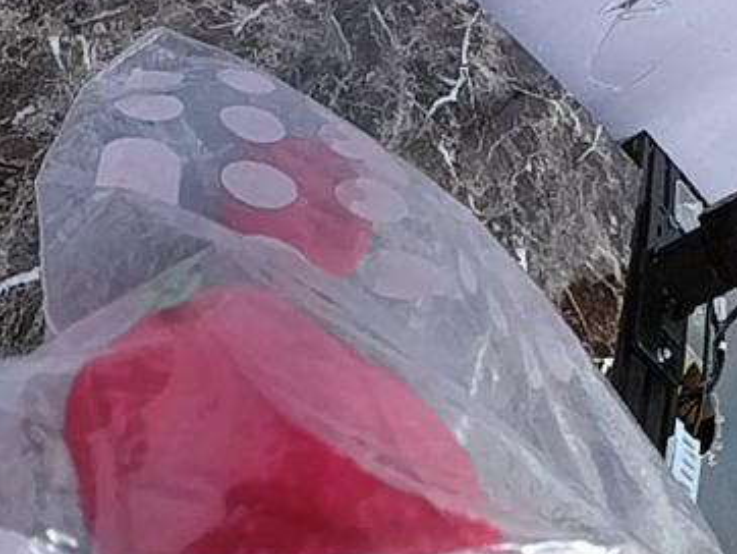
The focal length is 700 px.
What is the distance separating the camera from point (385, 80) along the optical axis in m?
0.487

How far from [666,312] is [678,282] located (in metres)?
0.029

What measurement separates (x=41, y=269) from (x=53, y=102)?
0.095 meters

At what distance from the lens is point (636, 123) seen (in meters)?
0.739

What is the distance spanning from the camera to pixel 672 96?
70.0 centimetres

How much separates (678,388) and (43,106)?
20.32 inches

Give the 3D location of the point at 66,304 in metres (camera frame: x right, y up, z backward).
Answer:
(-0.127, -0.012, -0.275)

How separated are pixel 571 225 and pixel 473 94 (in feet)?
0.432

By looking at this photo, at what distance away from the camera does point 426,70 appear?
1.717 ft

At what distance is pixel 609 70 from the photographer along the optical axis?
0.705 m

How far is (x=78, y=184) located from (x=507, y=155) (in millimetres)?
346

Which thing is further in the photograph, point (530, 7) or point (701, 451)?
point (530, 7)

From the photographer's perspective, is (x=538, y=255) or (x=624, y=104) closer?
(x=538, y=255)

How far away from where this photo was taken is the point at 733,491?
54.5 centimetres

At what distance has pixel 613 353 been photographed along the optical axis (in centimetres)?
51.2

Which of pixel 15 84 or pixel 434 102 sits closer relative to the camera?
pixel 15 84

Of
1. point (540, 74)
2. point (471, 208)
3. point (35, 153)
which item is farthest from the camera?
point (540, 74)

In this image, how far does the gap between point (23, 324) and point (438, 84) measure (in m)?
0.364

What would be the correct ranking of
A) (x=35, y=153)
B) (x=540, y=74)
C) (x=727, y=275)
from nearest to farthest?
(x=35, y=153) < (x=727, y=275) < (x=540, y=74)

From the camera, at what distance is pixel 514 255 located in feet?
1.601

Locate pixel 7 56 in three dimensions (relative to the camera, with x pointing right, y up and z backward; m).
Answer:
(-0.186, 0.114, -0.316)

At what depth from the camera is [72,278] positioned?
277mm

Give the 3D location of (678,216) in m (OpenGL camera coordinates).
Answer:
(0.325, 0.062, -0.682)
